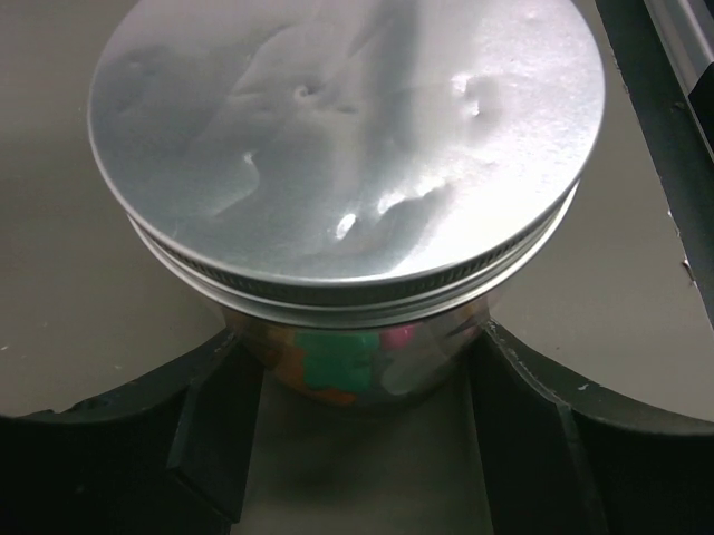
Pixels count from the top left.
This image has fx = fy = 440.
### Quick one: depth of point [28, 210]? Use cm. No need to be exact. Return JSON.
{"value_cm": 18}

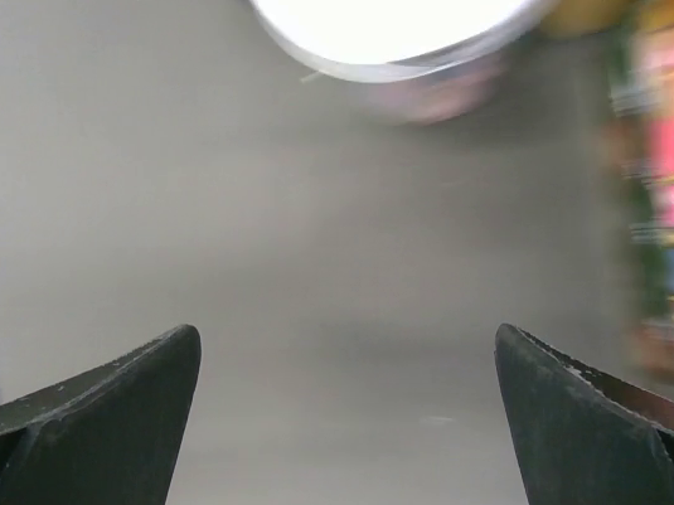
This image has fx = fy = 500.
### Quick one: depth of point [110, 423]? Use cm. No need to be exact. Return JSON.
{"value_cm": 10}

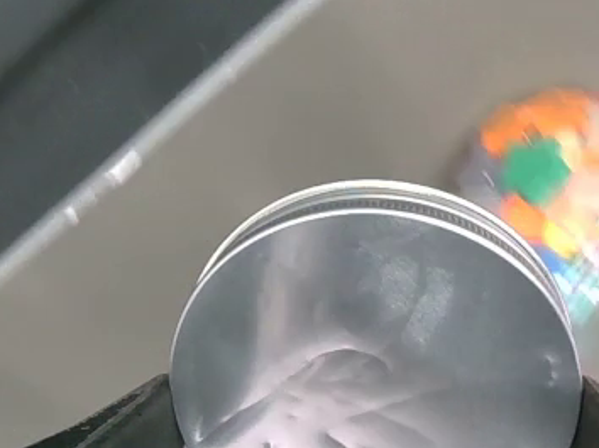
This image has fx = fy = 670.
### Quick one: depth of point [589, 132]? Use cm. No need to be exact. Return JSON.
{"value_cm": 21}

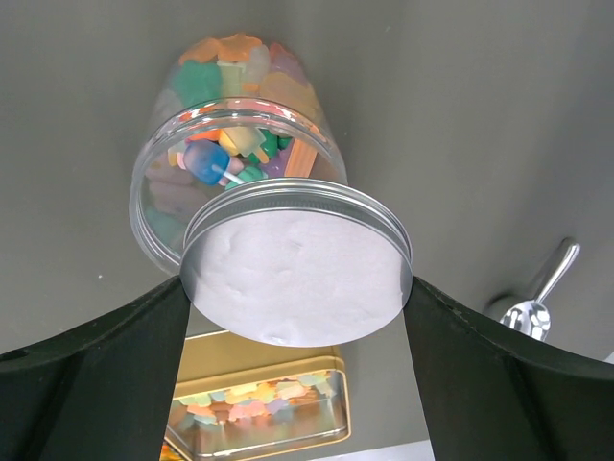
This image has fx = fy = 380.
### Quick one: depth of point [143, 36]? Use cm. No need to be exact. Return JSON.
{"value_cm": 18}

